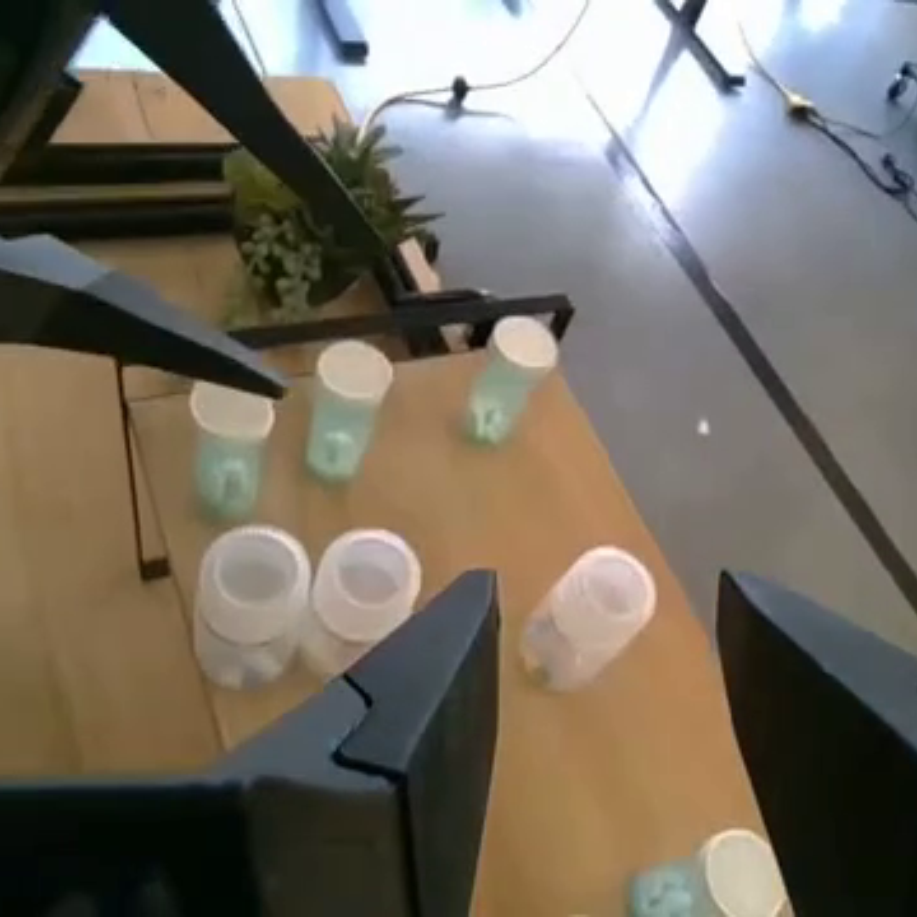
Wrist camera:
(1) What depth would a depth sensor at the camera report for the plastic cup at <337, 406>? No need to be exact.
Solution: Approximately 30 cm.
